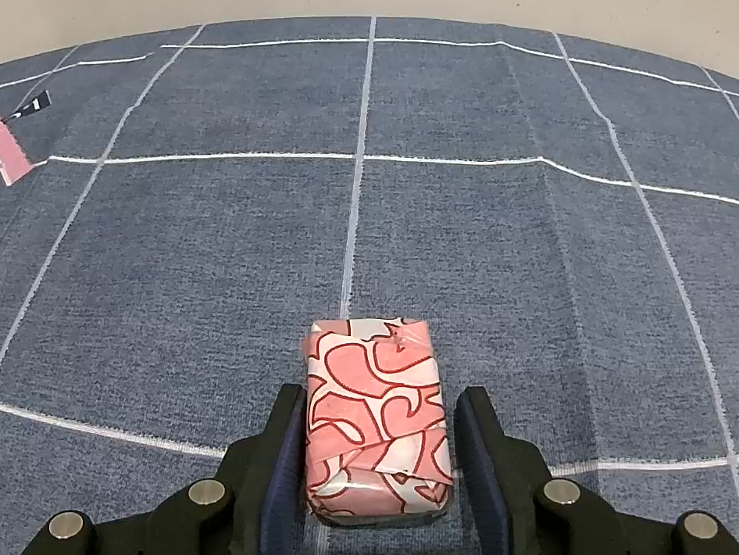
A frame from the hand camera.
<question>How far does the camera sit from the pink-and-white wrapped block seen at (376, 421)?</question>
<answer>102 millimetres</answer>
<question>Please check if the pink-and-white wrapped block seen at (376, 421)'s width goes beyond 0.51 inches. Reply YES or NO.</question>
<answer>YES</answer>
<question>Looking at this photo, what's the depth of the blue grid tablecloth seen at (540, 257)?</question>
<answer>162 millimetres</answer>
